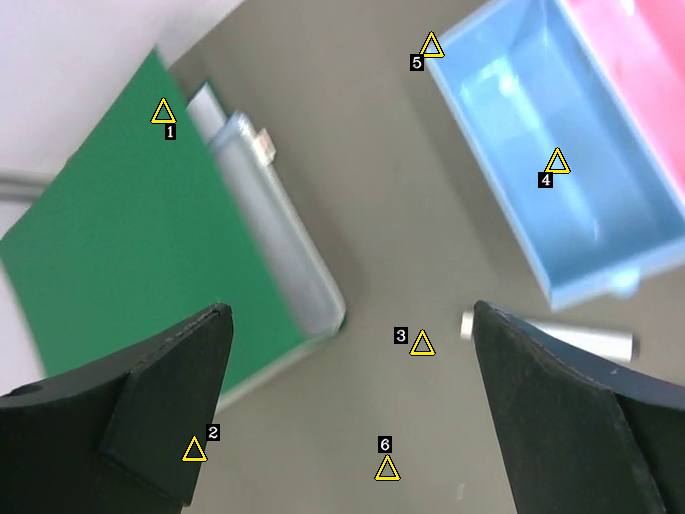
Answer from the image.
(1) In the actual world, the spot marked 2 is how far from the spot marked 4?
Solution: About 28.1 centimeters.
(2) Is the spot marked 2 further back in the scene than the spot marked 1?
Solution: no
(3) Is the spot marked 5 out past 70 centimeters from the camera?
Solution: no
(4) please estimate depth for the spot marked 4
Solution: I'd estimate 28.7 centimeters.
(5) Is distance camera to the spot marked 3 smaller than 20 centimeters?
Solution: no
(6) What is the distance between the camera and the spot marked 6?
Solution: It's about 34.6 centimeters away.
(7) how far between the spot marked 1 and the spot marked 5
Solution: Around 22.7 centimeters, point to point.
